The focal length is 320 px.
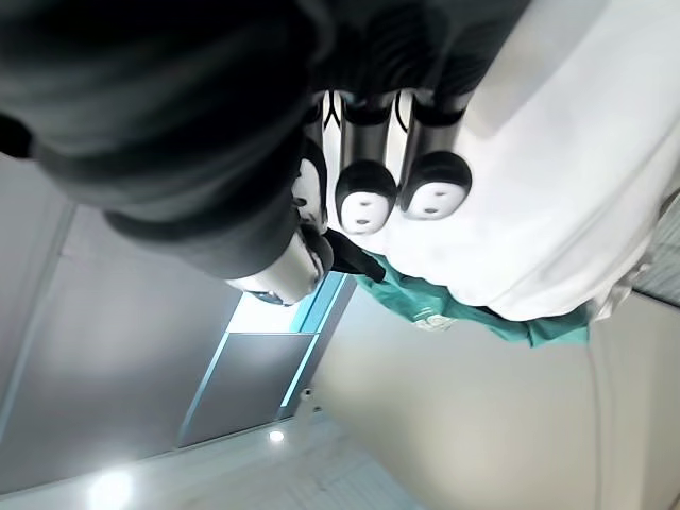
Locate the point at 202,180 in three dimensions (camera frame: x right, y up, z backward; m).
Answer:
(-0.025, 0.017, -0.063)

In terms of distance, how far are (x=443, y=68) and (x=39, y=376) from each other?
2093mm

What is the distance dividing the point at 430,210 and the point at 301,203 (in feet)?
0.167

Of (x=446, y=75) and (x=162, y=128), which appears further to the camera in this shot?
(x=446, y=75)

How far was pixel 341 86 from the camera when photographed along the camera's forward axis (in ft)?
0.257

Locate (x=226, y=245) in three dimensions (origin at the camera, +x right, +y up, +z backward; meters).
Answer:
(-0.027, 0.006, -0.083)

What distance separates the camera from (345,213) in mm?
126

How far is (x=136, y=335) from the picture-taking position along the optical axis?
1752mm

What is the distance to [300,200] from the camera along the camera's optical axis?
0.426ft

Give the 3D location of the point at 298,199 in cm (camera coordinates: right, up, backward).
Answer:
(-1.3, 2.7, -12.8)

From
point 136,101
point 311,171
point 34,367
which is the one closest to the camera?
point 136,101

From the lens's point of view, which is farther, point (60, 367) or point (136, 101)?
point (60, 367)

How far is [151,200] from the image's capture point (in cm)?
6.4

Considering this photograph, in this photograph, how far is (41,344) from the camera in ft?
4.822

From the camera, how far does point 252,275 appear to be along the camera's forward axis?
0.348 feet

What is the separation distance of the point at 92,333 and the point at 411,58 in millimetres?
1979

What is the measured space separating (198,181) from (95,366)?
2078mm

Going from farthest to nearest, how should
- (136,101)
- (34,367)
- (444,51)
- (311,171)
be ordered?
(34,367)
(311,171)
(444,51)
(136,101)

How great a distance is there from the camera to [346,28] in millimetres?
65

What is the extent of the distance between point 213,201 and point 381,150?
3.04 inches

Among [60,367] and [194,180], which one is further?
[60,367]

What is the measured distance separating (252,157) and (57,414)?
2244 millimetres

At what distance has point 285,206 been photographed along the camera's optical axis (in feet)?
0.279
